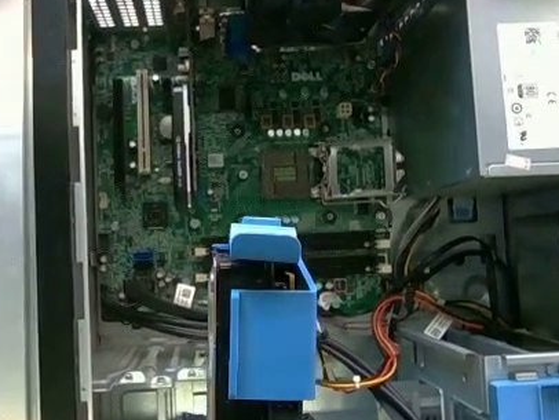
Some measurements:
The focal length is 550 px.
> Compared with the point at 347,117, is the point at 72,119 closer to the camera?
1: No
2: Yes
2
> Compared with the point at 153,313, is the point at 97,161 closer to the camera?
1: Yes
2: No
2
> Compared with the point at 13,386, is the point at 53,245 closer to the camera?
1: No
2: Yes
2
